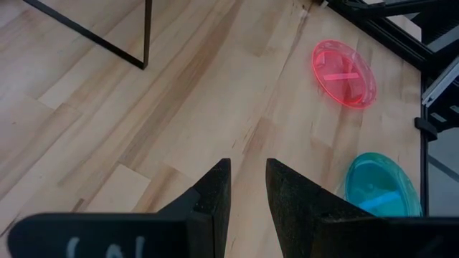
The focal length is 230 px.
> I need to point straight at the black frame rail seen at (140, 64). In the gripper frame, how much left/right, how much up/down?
left 13.9 centimetres / up 3.3 centimetres
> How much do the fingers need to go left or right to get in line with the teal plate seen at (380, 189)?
right 24.7 centimetres
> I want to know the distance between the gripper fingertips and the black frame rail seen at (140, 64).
28.4 centimetres
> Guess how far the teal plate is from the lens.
39.7 centimetres
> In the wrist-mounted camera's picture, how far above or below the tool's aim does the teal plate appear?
down 17.4 centimetres
